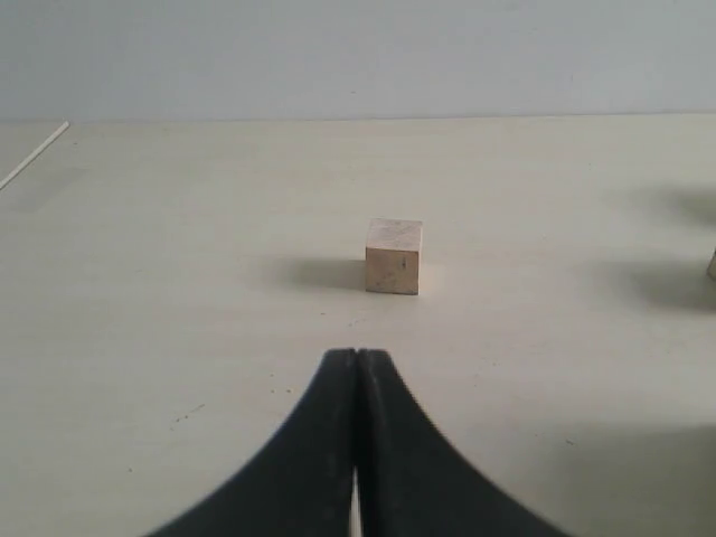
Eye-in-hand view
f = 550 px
What depth would a depth sensor at the camera report for point 374,391?
Answer:
9.6 cm
Compute the depth of point 675,515 in camera coordinates.
Answer:
26.2 cm
quick q: point 375,360 under 20 cm from the cam? (yes/no)
Answer:
yes
